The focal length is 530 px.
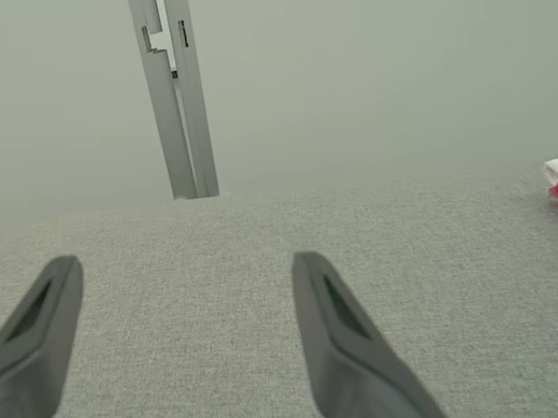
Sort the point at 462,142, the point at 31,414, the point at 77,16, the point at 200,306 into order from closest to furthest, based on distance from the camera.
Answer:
the point at 31,414, the point at 200,306, the point at 77,16, the point at 462,142

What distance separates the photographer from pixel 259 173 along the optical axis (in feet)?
2.690

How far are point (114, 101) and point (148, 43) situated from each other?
10.1 centimetres

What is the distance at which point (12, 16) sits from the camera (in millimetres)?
716

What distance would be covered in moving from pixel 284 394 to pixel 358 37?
0.573m

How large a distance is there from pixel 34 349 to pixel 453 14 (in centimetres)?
74.7

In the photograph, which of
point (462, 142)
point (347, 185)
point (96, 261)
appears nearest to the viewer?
point (96, 261)

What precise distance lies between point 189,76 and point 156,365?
1.786 ft

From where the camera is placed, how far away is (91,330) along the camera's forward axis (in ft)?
1.057

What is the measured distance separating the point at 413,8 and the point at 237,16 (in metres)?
0.221

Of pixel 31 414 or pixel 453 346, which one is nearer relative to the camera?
pixel 31 414

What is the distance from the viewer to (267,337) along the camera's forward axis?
0.307 metres

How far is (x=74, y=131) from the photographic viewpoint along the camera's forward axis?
792mm

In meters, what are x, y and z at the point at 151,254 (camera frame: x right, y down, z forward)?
(-0.099, 0.036, 0.407)

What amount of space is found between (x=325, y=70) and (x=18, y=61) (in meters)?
0.444

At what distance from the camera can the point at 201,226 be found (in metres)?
0.445

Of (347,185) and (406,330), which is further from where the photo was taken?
(347,185)

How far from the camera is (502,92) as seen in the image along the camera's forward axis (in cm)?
77.4

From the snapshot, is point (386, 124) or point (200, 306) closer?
point (200, 306)

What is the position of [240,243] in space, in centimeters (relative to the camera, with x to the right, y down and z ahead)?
(-2.9, 2.7, 40.7)

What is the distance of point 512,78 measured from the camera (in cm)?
76.6

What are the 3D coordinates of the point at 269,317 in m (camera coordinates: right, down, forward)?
(-0.006, 0.065, 0.322)

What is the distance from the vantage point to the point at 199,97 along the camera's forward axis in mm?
769
